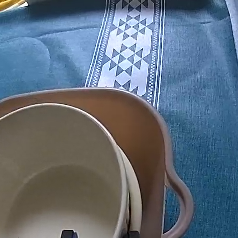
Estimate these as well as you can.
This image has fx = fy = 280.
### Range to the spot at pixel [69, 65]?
27.8 cm

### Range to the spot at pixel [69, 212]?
14.3 cm

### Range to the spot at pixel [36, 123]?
14.0 cm

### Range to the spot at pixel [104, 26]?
29.9 cm

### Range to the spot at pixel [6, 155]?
14.5 cm

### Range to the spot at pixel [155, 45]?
26.8 cm

